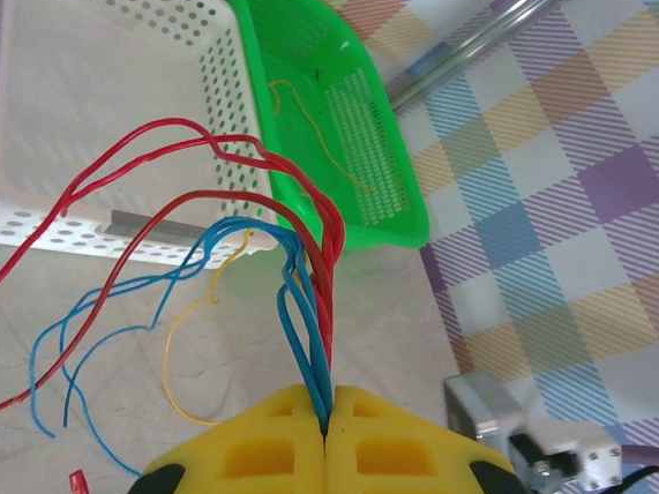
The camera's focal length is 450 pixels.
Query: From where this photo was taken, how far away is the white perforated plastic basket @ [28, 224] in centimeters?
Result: About 27.9 centimetres
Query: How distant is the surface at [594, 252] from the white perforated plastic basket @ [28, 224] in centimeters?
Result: About 69.7 centimetres
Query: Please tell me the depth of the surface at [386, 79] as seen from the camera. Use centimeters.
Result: About 85.7 centimetres
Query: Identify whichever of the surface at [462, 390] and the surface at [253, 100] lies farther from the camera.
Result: The surface at [253, 100]
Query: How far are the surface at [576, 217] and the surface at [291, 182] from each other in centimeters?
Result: About 49.4 centimetres
